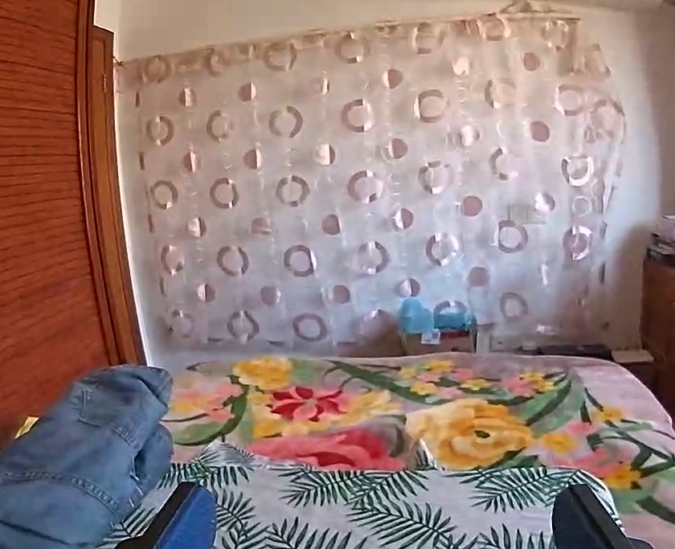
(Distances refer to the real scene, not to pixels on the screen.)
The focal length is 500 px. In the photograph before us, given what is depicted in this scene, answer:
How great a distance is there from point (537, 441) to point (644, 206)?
1.469m

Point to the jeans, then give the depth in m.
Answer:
[67, 477], 0.417 m

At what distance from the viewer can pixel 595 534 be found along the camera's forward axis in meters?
0.084

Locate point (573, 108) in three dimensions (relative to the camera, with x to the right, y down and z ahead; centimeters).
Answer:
(95.5, -73.7, 187.3)

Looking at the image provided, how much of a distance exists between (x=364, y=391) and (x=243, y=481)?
826 millimetres

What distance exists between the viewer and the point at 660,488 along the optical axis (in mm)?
718

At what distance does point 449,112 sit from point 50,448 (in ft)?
6.253

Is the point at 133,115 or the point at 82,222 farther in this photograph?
the point at 133,115

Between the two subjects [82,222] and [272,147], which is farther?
[272,147]

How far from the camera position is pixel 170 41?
210.1 centimetres

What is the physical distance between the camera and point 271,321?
221.7 cm

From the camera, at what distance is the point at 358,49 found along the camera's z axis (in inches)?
78.27

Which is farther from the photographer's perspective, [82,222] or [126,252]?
[126,252]

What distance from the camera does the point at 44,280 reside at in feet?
3.507

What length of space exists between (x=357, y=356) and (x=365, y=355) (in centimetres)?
3.2

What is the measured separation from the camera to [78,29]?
115.5 centimetres

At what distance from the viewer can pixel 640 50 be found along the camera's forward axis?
177.7 cm

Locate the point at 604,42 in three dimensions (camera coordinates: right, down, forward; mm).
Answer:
(1106, -1069, 1805)
